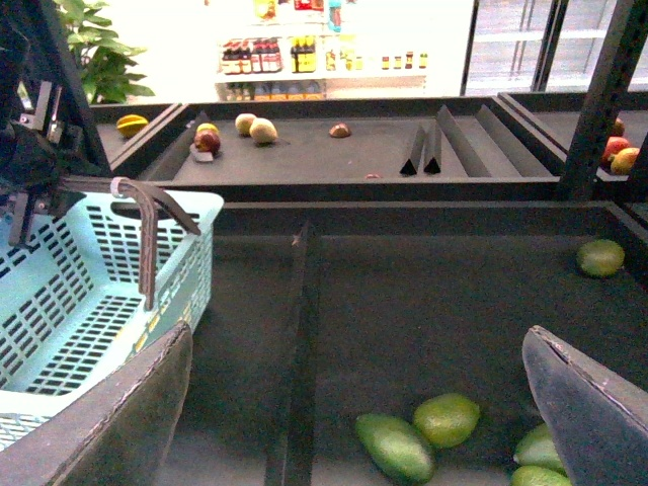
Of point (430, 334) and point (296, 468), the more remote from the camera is point (430, 334).
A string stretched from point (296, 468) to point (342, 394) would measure 13cm.
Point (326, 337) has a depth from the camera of 64cm.
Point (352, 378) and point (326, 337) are 9cm apart.
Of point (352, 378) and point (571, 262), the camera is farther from point (571, 262).
